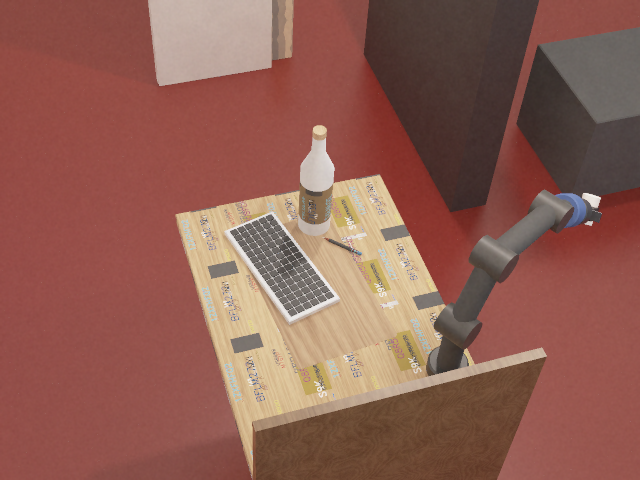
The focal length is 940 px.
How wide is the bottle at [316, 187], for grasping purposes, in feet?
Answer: 0.2
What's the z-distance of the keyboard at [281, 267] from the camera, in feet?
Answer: 7.0
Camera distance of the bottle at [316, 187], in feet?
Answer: 6.9
